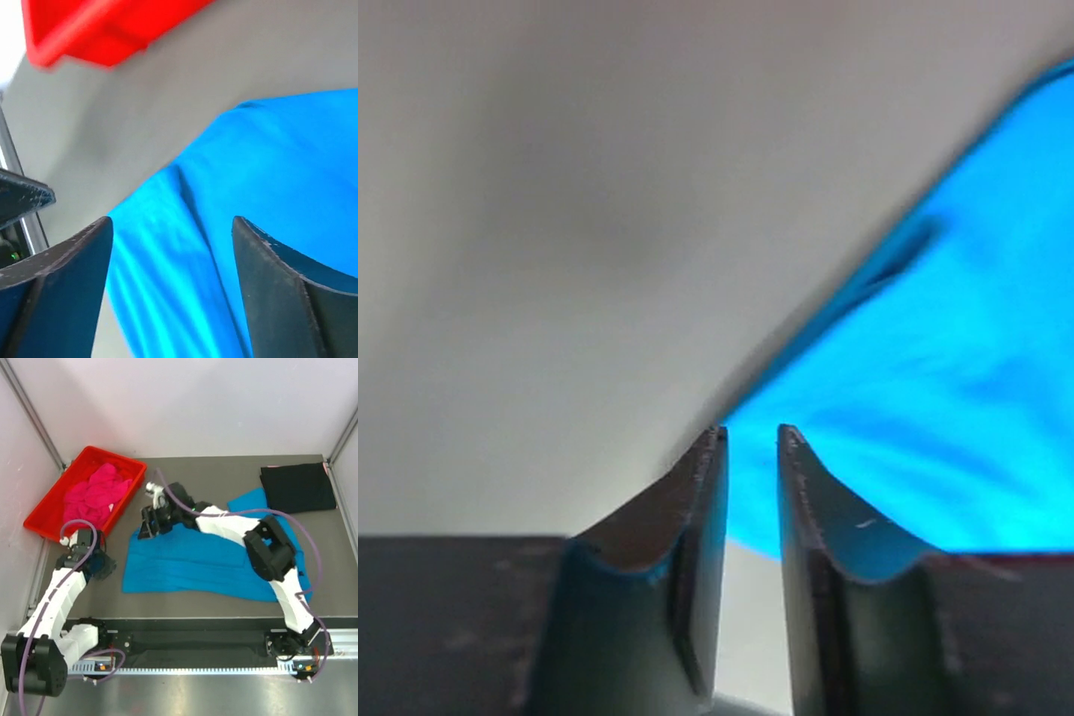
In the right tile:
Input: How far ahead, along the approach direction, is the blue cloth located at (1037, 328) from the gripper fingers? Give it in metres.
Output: approx. 0.082 metres
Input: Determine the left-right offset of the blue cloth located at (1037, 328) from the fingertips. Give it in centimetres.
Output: 11.8 centimetres right
